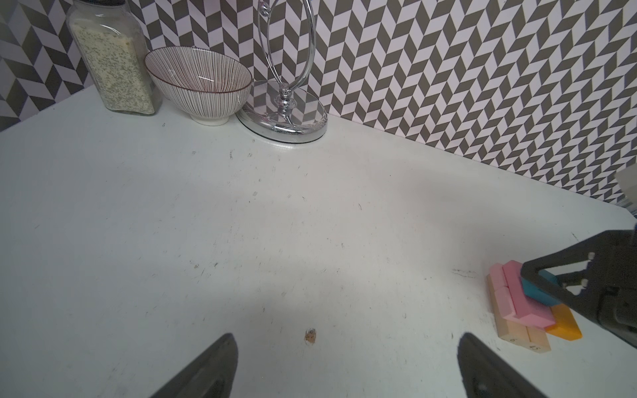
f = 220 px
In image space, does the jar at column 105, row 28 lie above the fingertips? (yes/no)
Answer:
Yes.
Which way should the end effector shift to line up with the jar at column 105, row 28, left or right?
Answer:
Left, I think.
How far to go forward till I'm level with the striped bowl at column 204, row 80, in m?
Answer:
Approximately 0.314 metres.
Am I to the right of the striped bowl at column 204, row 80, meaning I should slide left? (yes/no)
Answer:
yes
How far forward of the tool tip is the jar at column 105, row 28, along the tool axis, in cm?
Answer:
Around 21.8 centimetres forward.
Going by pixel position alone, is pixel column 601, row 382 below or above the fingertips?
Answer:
Pixel column 601, row 382 appears below the fingertips in the image.
